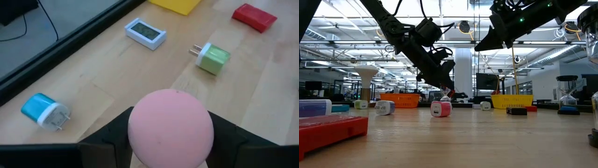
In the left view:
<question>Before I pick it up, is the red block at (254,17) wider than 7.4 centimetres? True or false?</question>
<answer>False.</answer>
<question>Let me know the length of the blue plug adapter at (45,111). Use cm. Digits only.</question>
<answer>4.4</answer>
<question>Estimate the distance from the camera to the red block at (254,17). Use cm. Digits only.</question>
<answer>25.7</answer>
